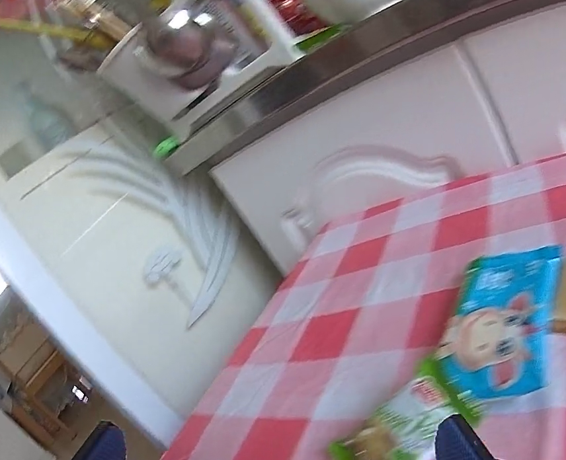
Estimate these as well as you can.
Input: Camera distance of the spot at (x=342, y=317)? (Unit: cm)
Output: 33.8 cm.
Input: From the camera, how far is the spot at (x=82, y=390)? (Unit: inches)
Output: 91.1 in.
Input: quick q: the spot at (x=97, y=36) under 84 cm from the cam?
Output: Yes.
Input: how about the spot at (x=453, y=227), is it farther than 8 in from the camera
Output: Yes.
